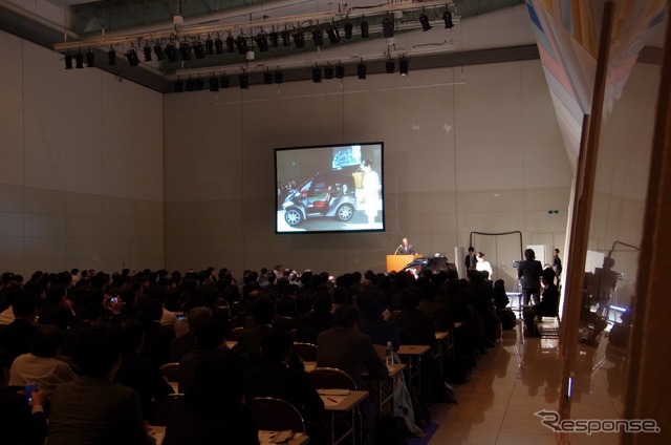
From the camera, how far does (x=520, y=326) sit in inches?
505

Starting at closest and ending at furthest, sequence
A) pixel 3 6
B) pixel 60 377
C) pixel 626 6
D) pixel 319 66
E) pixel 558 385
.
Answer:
pixel 626 6 → pixel 60 377 → pixel 558 385 → pixel 3 6 → pixel 319 66

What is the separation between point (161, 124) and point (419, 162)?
8.76m

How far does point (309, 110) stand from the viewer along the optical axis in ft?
62.6

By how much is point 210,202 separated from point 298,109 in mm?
4166

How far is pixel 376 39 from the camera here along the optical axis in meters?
17.9

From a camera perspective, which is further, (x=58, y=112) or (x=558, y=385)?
(x=58, y=112)

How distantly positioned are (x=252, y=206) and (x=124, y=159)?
4104 millimetres

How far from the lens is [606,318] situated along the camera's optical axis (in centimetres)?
151

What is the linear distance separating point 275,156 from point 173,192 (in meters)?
4.16

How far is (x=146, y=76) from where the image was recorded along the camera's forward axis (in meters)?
19.3

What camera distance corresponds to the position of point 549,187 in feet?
55.2

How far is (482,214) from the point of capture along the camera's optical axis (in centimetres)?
1736

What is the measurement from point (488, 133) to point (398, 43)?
3743 millimetres

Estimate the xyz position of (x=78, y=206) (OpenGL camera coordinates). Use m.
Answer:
(-6.90, 0.44, -16.34)

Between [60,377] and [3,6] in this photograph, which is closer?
[60,377]

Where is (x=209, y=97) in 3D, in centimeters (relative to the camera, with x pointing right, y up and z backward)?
(-417, 414, -2014)

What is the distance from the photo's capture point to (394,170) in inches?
720

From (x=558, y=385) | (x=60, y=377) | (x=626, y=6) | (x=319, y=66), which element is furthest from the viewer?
(x=319, y=66)

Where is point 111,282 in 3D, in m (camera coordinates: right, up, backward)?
(-4.28, -1.15, -11.66)

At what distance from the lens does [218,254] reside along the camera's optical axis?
774 inches

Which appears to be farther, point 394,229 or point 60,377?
point 394,229

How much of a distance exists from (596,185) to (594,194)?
0.04 metres
